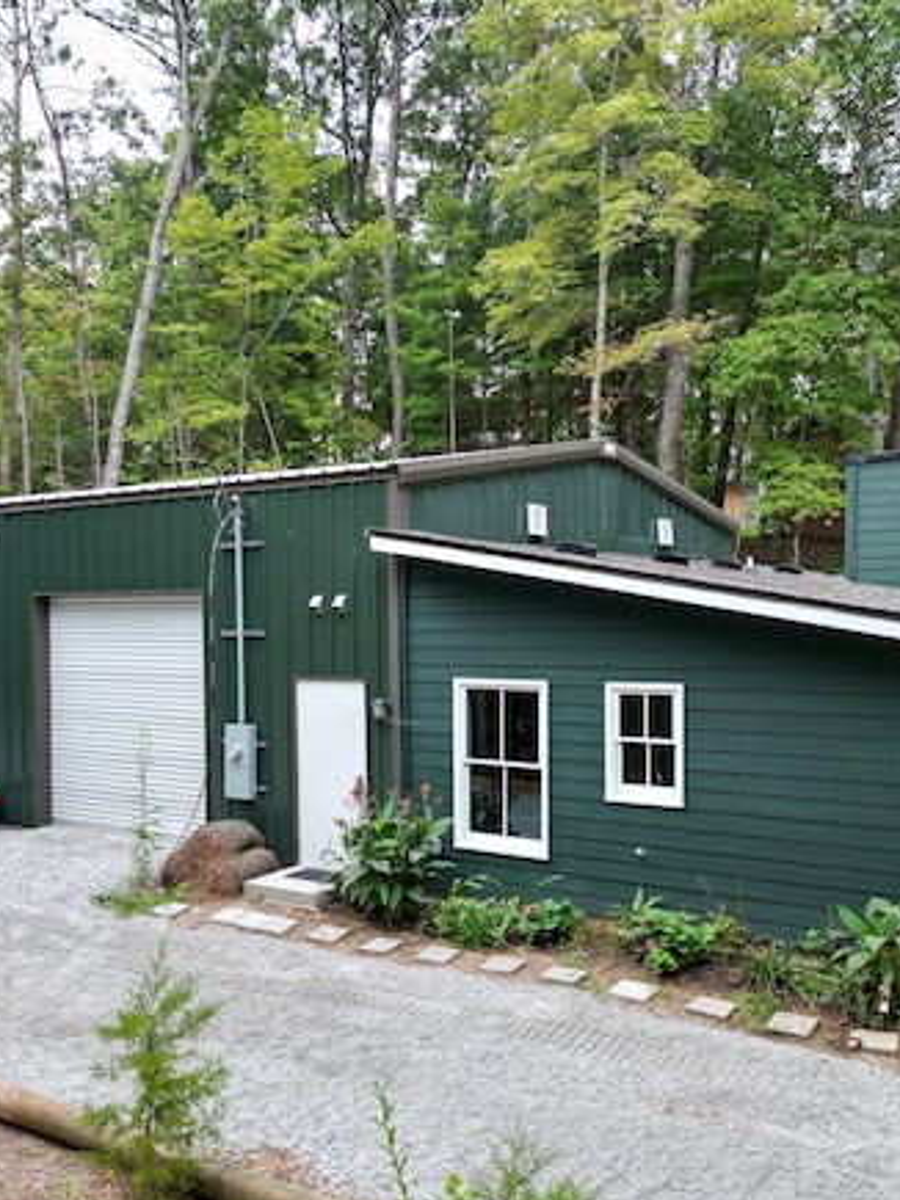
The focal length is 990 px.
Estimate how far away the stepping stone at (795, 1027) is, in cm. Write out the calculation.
Edges: (766, 1021), (816, 1029)
Physical size ≈ 27.9 cm
Apparent size = √((816 - 766)² + (1029 - 1021)²) = 51 px
Distance = focal length · physical size / apparent size = 990 · 27.9 / 51 = 541.6 cm
